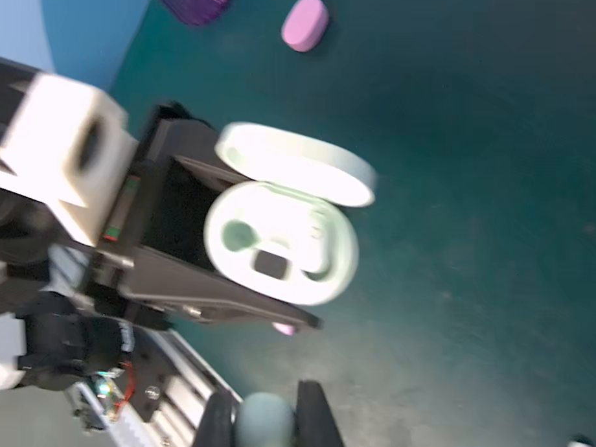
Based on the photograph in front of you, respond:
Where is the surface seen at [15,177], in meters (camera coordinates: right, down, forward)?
(-0.095, -0.014, 0.135)

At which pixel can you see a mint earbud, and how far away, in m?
(265,446), 0.086 m

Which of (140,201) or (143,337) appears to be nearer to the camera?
(140,201)

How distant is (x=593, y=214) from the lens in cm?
36.3

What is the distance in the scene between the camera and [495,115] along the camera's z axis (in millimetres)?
405

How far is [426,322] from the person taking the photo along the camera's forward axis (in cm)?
40.6

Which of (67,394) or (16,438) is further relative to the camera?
(16,438)

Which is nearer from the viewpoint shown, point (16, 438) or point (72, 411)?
point (72, 411)

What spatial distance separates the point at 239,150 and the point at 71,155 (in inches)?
2.17

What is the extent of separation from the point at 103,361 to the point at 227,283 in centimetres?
42.3

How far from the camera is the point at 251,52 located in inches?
21.73

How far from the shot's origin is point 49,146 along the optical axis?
115mm

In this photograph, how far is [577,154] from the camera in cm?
37.3

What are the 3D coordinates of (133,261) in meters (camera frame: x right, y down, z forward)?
(-0.068, 0.014, 0.175)

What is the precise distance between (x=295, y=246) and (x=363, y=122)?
0.326 meters

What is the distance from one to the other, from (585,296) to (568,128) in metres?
0.124

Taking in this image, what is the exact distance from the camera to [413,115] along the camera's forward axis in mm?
438

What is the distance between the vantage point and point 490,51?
415 millimetres
